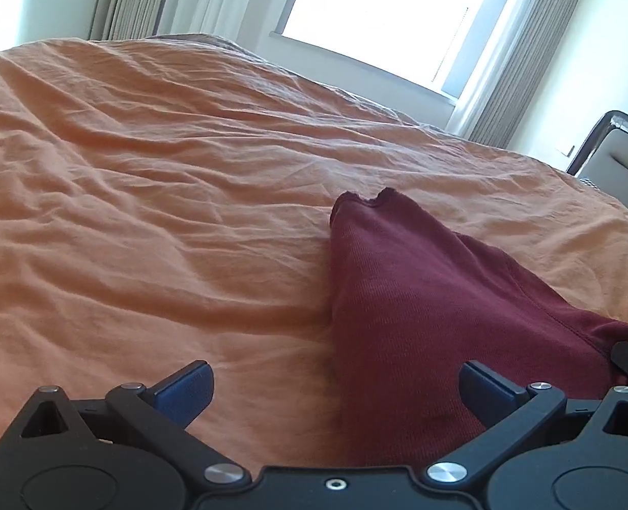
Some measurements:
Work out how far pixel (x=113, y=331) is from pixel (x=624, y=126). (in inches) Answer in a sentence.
I'd say 81.3 inches.

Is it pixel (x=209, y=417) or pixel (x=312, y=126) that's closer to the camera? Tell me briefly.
Looks like pixel (x=209, y=417).

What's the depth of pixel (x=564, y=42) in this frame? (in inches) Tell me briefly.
Estimated at 79.6 inches.

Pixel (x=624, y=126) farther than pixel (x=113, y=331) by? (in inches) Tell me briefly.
About 44.7 inches further away.

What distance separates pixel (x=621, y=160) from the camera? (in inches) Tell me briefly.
Maybe 51.4 inches.

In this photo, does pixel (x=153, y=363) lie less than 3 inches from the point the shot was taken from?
No.

